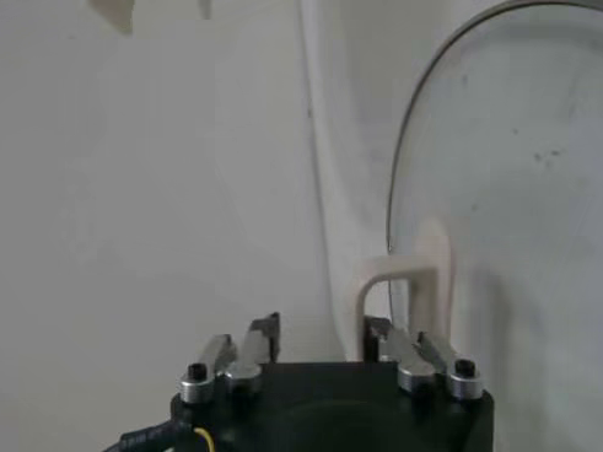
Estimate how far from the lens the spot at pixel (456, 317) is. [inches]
10.3 inches
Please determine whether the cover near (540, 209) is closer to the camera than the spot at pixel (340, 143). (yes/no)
Yes
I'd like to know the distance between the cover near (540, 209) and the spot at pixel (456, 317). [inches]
4.4 inches
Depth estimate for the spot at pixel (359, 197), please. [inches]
16.9 inches
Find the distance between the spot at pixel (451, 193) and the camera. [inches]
9.4 inches
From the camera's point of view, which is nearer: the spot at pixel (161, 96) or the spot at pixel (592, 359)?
The spot at pixel (592, 359)
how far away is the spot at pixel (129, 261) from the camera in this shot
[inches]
24.1 inches
